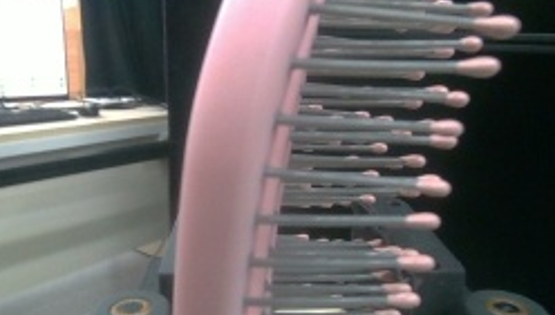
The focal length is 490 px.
What's the camera depth reading for the surface at (193, 59)? Answer in centimetres. Round it. Answer: 129 centimetres.
For this image, is the camera closer to the surface at (1, 25) or not, when compared with the surface at (144, 97)? Reply YES or NO. Answer: YES.
Work out how far the surface at (157, 77) is from the camera's viewpoint. Answer in centimetres. Round it. Answer: 203 centimetres.
How far into the scene is the surface at (130, 79), counting from the camera? Answer in centimetres. Round it. Answer: 205 centimetres.
Depth reading at the surface at (43, 130)? Answer in centimetres. Round it. Answer: 136 centimetres.
